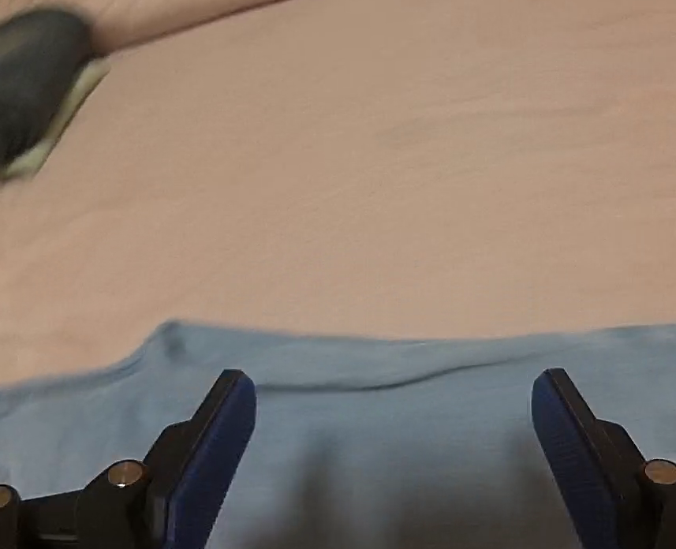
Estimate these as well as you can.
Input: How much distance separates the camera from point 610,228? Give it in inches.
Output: 8.2 in
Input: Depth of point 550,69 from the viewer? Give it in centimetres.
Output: 29.7 cm
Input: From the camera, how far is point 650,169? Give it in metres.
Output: 0.222 m
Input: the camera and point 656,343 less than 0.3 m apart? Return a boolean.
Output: True
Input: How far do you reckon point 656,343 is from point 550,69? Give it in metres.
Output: 0.219 m
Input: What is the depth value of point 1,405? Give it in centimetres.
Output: 22.3 cm
